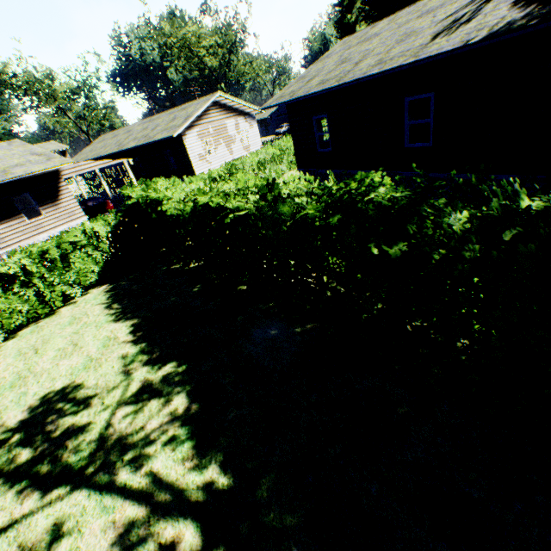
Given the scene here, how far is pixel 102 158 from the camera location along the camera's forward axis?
96.8 feet

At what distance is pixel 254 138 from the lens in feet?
95.0

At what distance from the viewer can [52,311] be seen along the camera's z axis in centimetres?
1002

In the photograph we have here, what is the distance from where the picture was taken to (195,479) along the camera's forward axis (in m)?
4.01

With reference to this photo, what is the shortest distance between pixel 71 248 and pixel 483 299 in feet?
38.1

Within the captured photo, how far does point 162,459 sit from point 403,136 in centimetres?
1181

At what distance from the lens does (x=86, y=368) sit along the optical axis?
675cm

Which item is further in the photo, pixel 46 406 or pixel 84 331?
pixel 84 331

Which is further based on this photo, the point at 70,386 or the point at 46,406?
the point at 70,386

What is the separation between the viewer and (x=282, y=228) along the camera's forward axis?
15.6 feet

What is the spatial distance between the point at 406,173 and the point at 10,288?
14230mm

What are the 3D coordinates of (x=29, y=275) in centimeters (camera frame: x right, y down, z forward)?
(-806, 1, 904)

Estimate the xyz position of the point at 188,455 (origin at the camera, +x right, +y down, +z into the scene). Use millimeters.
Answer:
(-1372, 2831, 4324)

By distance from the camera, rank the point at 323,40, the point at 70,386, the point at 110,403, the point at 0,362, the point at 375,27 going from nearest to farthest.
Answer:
1. the point at 110,403
2. the point at 70,386
3. the point at 0,362
4. the point at 375,27
5. the point at 323,40

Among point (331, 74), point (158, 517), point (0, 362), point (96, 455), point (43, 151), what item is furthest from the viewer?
point (43, 151)

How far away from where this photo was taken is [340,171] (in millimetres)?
13359

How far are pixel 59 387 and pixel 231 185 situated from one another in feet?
21.1

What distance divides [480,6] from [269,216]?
927 centimetres

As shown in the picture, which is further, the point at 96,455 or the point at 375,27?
the point at 375,27

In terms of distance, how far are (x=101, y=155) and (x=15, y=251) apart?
2238 cm

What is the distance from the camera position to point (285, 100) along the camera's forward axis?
12.7m

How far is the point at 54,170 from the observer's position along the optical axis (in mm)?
17594

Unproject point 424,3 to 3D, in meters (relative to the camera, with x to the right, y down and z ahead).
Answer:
(6.21, -11.34, 11.46)
